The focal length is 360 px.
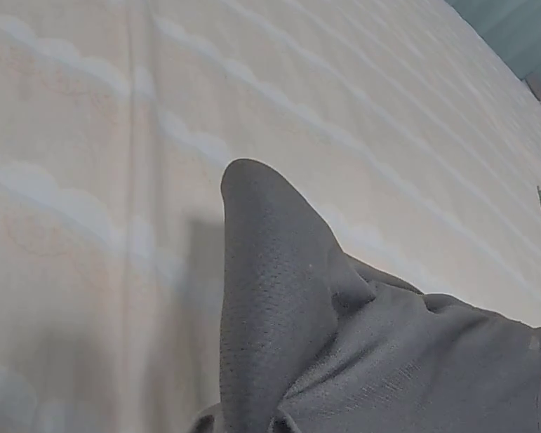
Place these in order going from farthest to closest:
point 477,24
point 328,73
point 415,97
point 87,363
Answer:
point 477,24, point 415,97, point 328,73, point 87,363

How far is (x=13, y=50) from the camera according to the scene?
14.9 centimetres

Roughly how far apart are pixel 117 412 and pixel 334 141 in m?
0.218

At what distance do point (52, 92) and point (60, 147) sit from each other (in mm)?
33

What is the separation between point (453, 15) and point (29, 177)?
4.091 feet

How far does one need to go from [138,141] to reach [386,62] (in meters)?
0.340

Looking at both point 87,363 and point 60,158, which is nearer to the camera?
point 87,363

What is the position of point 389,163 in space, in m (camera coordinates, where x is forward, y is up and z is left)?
(0.292, 0.043, -0.097)

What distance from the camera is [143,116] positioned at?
174mm

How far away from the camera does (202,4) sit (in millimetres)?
253

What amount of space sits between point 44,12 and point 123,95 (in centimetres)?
7.6

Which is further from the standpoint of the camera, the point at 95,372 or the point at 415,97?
the point at 415,97

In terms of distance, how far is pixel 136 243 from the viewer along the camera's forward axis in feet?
0.479

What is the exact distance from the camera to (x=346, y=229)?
0.226 meters

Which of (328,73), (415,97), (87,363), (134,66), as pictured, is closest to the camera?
(87,363)

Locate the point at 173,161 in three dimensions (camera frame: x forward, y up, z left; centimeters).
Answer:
(17.5, 2.7, 4.8)

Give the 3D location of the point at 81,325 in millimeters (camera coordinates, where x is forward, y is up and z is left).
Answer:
(119, -40, 68)

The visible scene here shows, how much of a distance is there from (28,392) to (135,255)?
0.067m

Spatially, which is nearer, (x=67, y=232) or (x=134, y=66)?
(x=67, y=232)

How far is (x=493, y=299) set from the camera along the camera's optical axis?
30.6cm

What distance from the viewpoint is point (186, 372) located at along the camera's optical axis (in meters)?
0.134

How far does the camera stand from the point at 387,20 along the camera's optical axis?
0.497 m

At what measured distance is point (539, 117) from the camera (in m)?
1.049
